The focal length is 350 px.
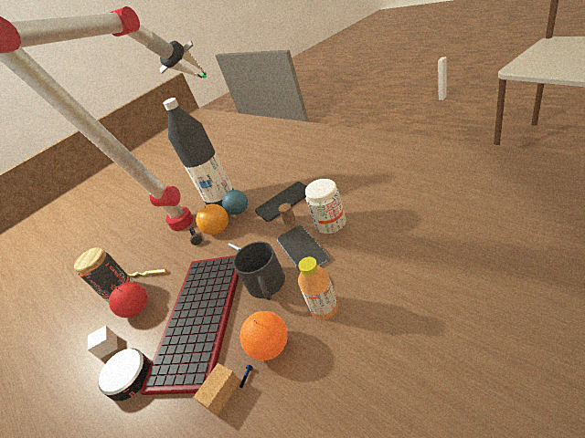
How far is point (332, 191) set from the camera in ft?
2.361

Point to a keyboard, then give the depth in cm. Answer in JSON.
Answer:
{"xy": [194, 329], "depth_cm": 66.8}

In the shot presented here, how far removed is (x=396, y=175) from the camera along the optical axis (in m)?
0.872

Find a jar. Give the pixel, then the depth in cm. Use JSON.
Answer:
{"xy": [101, 272], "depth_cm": 75.3}

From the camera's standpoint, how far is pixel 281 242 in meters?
0.796

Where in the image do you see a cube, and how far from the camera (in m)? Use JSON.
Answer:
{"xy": [102, 342], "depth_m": 0.685}

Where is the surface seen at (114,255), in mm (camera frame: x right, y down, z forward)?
(-487, 99, 961)

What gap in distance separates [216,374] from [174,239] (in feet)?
1.519

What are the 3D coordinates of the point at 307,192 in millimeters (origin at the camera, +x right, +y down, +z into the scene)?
(32, -57, 740)

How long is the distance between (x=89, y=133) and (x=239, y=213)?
0.378 m

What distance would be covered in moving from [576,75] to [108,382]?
1.818m

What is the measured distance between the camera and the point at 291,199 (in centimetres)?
90.8

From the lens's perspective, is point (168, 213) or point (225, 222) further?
point (168, 213)

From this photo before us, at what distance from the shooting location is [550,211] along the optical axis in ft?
2.166

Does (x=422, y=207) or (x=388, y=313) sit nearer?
(x=388, y=313)

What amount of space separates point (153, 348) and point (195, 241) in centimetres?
27.8

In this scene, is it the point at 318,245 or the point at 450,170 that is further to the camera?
the point at 450,170

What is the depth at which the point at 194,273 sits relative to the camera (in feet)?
2.585

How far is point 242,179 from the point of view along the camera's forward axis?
107.1 cm

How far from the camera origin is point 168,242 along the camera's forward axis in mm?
935

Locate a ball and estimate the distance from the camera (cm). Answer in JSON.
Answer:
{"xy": [235, 202], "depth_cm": 89.3}
